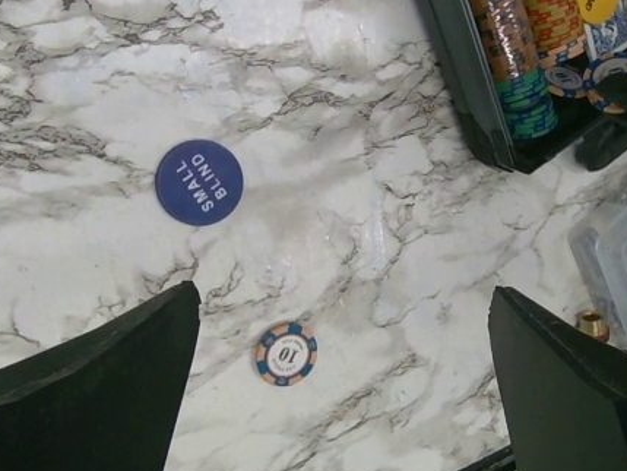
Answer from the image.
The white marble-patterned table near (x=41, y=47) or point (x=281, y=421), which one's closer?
Looks like the white marble-patterned table near (x=41, y=47).
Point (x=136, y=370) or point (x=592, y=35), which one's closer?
Looks like point (x=136, y=370).
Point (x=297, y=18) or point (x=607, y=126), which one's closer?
Looks like point (x=297, y=18).
